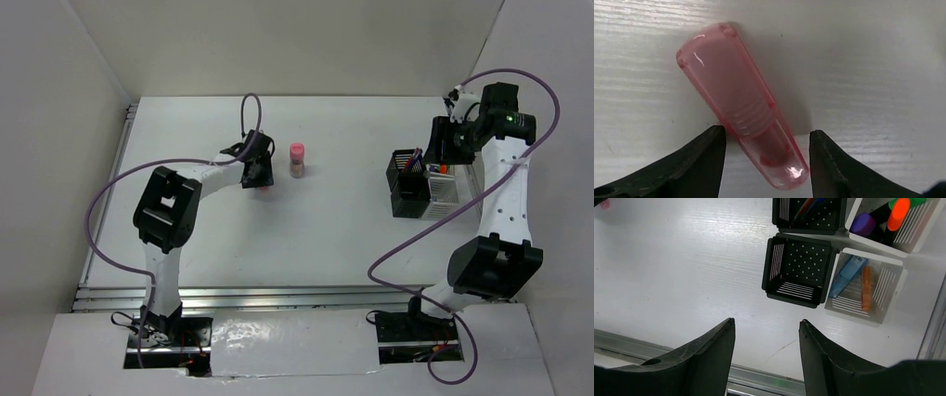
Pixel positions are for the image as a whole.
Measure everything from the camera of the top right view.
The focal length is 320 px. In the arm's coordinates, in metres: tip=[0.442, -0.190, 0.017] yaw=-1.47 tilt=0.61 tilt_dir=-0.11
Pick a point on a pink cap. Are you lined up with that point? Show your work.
Pink cap: pixel (741, 104)
Spot straight below the gripper: (764, 134)
Offset right in the picture: about -0.010 m
Offset up in the picture: about 0.017 m
Picture right, in the arm's axes = (cos(yaw), sin(yaw)) = (cos(-1.47), sin(-1.47)) = (0.101, -0.995)
Picture up, in the arm's axes = (-sin(yaw), cos(yaw)) = (0.995, 0.101)
Move = offset right * picture right + offset up * picture up = -0.010 * (0.101, -0.995) + 0.017 * (0.995, 0.101) = (0.016, 0.012) m
New position = tip + move = (0.442, -0.190) + (0.016, 0.012) = (0.458, -0.178) m
Distance to move = sqrt(0.016^2 + 0.012^2) = 0.02000 m
Lined up (within 0.02 m)? 0.02000 >= 0.02, so no
